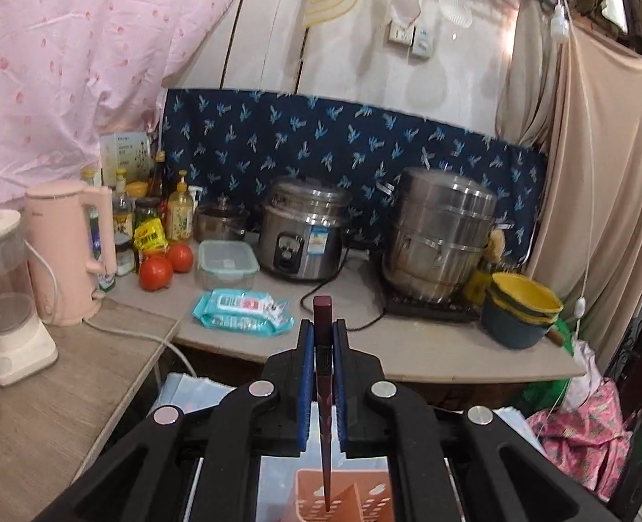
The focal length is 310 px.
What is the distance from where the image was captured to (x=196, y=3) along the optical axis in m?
0.694

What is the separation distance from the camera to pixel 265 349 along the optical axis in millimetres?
567

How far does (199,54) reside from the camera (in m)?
0.923

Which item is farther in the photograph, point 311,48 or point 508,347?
point 311,48

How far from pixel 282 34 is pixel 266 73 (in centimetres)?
16.9

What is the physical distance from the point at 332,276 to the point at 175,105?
31.63 inches

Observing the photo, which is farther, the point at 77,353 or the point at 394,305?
the point at 394,305

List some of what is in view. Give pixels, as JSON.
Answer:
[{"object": "dark red chopstick", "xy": [324, 449]}]

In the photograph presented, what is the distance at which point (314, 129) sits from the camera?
0.943 meters

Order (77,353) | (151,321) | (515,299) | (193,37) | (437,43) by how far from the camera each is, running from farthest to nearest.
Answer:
1. (437,43)
2. (193,37)
3. (515,299)
4. (151,321)
5. (77,353)

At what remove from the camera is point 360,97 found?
1.001 meters

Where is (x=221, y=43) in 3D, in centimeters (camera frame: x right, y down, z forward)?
(-37.6, -80.8, 91.3)

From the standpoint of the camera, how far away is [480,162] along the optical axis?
971mm

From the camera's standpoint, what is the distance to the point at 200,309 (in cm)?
58.6

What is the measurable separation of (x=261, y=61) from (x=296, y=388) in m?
1.167

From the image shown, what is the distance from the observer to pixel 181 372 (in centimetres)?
55.9

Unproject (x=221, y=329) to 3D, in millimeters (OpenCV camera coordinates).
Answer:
(-198, 137, 588)

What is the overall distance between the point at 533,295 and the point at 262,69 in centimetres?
117.9
